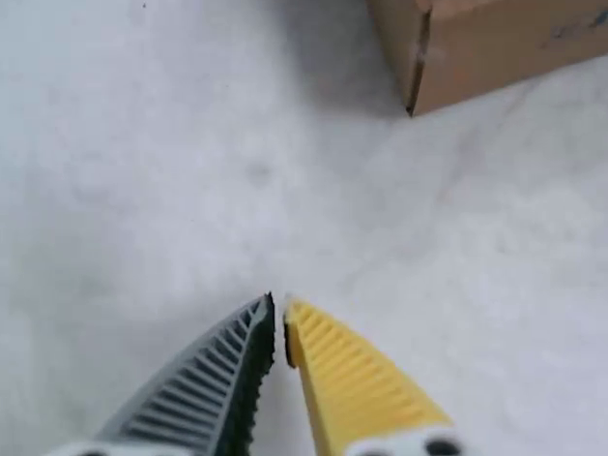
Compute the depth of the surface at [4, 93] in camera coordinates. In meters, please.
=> 0.196 m.
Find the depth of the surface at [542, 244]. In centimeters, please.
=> 15.1 cm.
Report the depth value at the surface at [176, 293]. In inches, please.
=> 6.6 in.
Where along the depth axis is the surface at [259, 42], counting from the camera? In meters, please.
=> 0.182 m.
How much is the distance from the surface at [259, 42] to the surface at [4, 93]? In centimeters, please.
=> 11.9 cm.
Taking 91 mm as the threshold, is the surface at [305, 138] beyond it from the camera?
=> Yes.
